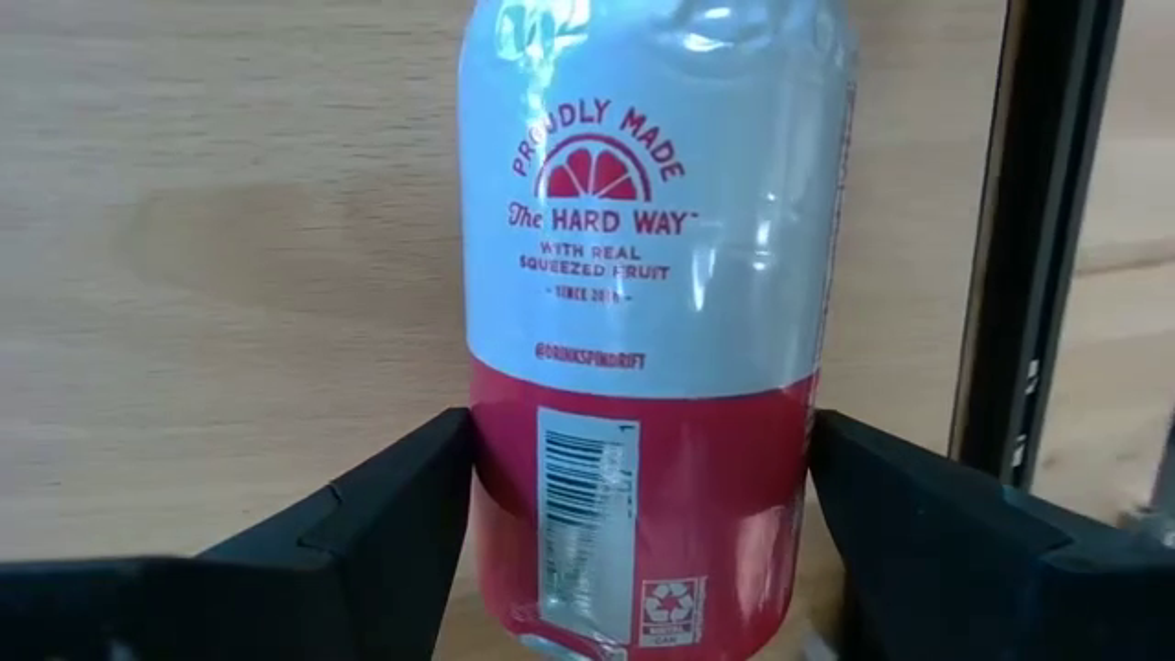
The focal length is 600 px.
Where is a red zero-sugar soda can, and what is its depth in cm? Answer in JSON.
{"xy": [658, 109], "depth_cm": 7.4}
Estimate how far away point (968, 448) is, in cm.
23.7
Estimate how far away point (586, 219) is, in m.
0.078
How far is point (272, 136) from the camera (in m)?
0.114
